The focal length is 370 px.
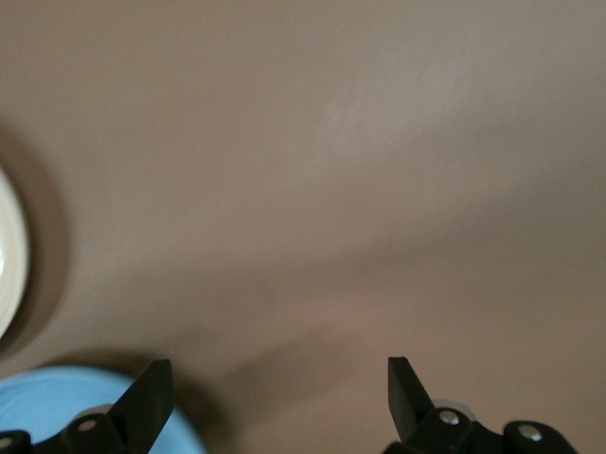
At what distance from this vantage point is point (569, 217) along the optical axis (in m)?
0.270

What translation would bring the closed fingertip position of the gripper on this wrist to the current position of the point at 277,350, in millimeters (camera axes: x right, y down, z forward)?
(-9, 30, 105)

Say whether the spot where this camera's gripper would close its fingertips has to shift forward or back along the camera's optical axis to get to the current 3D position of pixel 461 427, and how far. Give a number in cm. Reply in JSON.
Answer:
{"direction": "back", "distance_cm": 6.5}

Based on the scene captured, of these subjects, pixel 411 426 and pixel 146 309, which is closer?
pixel 411 426

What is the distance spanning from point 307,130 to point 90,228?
0.167 meters

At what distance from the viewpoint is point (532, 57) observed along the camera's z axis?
0.260 meters

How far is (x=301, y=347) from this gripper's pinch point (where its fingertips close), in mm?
109

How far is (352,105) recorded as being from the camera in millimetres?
257

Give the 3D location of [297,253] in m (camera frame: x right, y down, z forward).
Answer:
(-0.005, 0.018, 0.264)

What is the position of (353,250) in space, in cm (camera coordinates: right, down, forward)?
(3.5, 1.6, 26.5)

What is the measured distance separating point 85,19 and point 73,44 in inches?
0.75

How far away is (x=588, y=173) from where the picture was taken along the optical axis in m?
0.268

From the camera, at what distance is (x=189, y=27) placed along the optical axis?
0.816 ft

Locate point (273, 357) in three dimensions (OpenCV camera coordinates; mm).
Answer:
(-23, 94, 269)

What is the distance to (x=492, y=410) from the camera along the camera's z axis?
0.914 ft

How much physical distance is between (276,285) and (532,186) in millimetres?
201

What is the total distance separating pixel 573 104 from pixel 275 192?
0.226 m

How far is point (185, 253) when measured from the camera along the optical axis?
0.260 meters

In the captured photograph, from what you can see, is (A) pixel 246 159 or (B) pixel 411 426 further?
(A) pixel 246 159

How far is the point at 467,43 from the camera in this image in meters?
0.258

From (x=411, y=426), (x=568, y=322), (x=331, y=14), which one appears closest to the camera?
(x=411, y=426)

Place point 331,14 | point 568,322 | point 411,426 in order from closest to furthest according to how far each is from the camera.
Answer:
point 411,426, point 331,14, point 568,322

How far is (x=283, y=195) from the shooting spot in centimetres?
26.0

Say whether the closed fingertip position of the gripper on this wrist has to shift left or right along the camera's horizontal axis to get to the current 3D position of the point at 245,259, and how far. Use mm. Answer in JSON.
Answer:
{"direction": "left", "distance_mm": 32}

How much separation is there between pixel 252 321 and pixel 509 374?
0.656 feet

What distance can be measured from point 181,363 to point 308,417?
102mm
